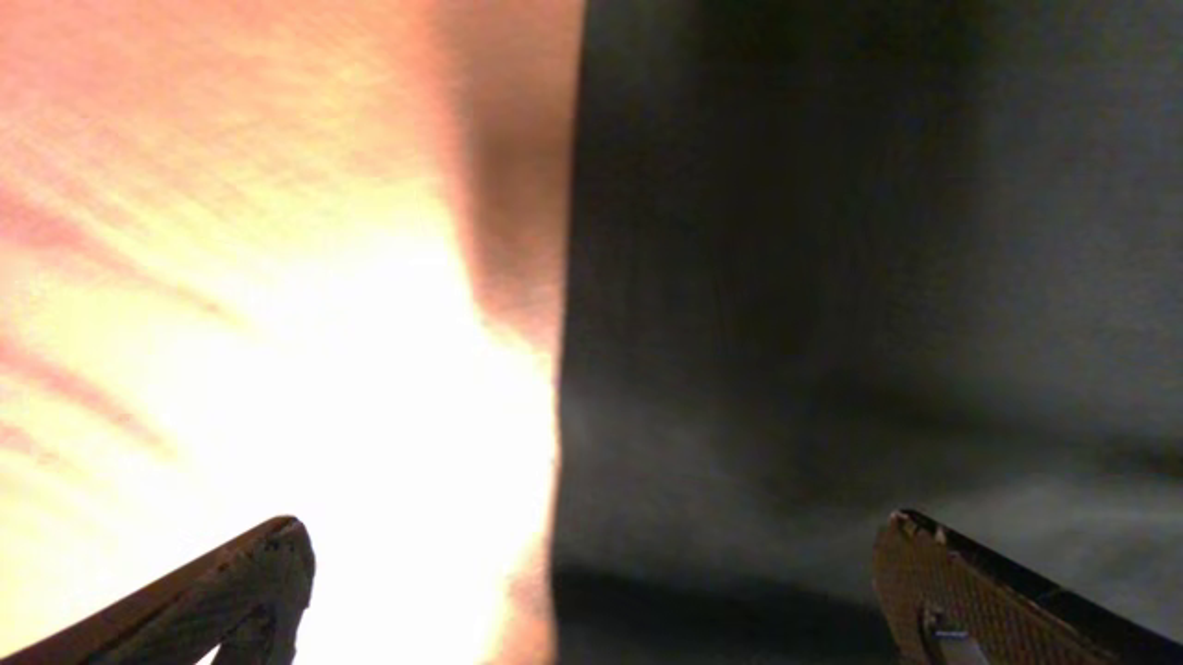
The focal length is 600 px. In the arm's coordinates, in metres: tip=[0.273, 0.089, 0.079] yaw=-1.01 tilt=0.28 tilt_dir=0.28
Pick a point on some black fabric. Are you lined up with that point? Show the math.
Black fabric: at (877, 298)
Spot straight below the gripper: (569, 384)
Error right in the picture ≈ 0.097 m
Error up in the picture ≈ 0.028 m
Picture right, in the arm's axes = (cos(yaw), sin(yaw)) = (cos(-1.01), sin(-1.01)) = (0.532, -0.847)
Picture up, in the arm's axes = (-sin(yaw), cos(yaw)) = (0.847, 0.532)
Move = error right × picture right + error up × picture up = 0.097 × (0.532, -0.847) + 0.028 × (0.847, 0.532) = (0.075, -0.067) m
Target = tip + move = (0.273, 0.089) + (0.075, -0.067) = (0.348, 0.022) m
Length of the move = √(0.075² + (-0.067)²) = 0.101 m
Lined up (within 0.02 m)? 0.101 ≥ 0.02, so no
